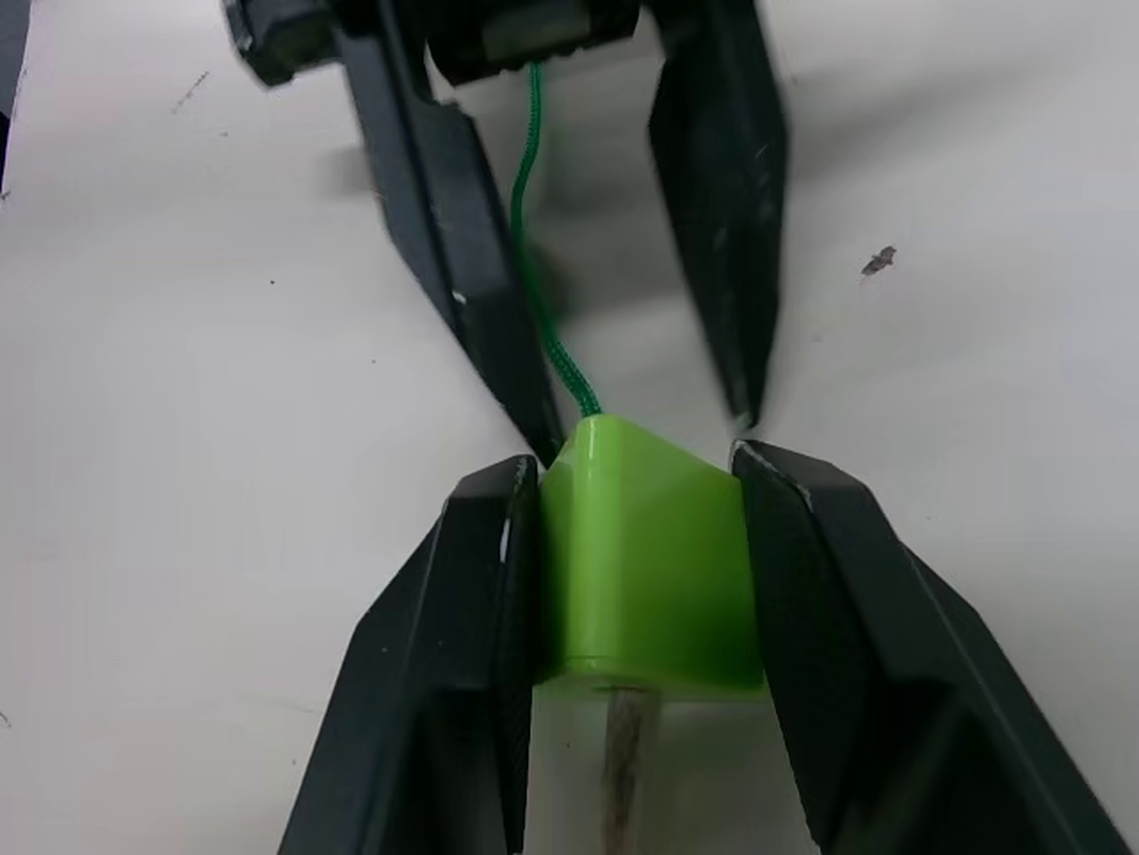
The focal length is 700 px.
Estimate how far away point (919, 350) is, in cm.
10.4
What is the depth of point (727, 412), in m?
0.104
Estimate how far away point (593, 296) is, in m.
0.116
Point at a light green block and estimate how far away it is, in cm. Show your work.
Pixel: (641, 561)
Endpoints: (651, 433), (654, 689)
Apparent size = sqrt((654 - 651)**2 + (689 - 433)**2) = 256 px
Actual size ~ 3.0 cm
Depth = focal length * actual size / apparent size = 700 * 3.0 / 256 = 8.2 cm
